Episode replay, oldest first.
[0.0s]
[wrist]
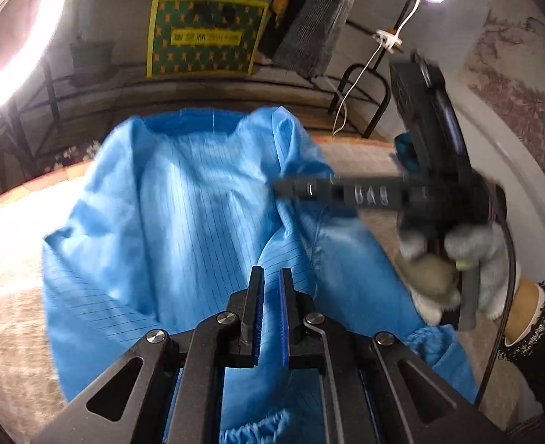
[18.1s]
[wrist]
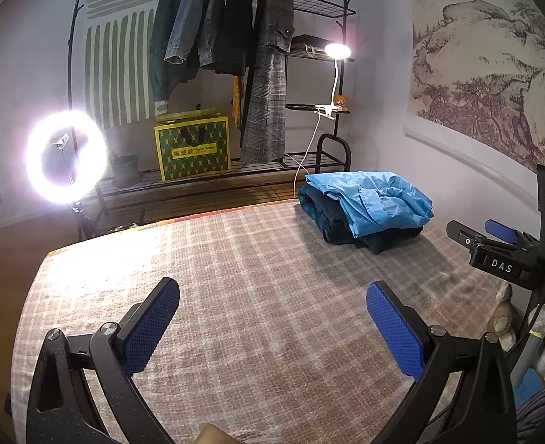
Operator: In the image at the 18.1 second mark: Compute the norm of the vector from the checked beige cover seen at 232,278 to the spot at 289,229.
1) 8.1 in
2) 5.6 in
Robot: 1) 8.1 in
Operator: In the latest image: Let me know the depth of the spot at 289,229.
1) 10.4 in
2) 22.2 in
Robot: 2) 22.2 in
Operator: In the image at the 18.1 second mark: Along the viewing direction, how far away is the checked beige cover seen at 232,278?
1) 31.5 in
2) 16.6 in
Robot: 2) 16.6 in
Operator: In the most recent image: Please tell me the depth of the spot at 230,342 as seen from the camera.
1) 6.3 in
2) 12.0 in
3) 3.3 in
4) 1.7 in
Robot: 2) 12.0 in
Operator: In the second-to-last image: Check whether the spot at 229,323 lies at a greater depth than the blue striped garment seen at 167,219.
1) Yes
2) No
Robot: 2) No
